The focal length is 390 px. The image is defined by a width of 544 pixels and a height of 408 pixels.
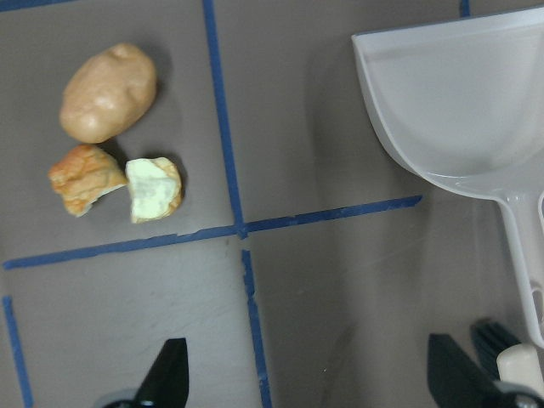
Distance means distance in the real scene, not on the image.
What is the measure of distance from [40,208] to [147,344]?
0.171m

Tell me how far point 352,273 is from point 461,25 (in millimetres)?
262

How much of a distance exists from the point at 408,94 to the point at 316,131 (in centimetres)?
9.5

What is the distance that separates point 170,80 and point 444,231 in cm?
31.0

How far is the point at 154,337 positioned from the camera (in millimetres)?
401

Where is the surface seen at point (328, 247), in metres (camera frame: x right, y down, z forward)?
(0.055, 0.043, 0.398)

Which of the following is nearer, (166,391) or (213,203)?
(166,391)

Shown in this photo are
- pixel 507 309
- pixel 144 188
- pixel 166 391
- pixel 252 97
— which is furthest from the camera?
pixel 507 309

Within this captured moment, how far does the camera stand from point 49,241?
0.385 meters

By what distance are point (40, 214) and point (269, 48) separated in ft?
0.894

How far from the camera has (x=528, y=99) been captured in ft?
1.271

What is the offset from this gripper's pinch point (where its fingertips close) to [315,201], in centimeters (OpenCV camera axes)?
(2.9, -6.2, 23.2)

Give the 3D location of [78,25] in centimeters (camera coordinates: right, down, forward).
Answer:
(-18.1, -16.7, 36.4)

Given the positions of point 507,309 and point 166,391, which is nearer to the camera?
point 166,391

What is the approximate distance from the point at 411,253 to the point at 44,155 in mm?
373

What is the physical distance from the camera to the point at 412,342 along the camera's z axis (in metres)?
0.413

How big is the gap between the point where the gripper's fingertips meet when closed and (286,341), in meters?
0.261

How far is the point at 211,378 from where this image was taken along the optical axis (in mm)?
408

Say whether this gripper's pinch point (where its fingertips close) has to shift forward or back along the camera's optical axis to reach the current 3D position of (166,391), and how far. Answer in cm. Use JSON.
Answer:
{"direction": "back", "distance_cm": 4.2}

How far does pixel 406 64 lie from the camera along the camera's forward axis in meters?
0.377

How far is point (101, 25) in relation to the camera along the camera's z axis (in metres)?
0.365

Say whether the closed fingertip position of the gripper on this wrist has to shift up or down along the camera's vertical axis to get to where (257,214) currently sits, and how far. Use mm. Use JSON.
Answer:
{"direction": "up", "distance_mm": 48}

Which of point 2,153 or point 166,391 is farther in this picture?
point 2,153

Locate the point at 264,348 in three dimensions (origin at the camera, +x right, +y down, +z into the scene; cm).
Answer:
(-1.0, 14.8, 40.7)

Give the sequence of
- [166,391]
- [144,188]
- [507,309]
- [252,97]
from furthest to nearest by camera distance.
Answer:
[507,309]
[252,97]
[144,188]
[166,391]

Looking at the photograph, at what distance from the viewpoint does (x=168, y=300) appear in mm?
397

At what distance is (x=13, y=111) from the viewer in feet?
1.214
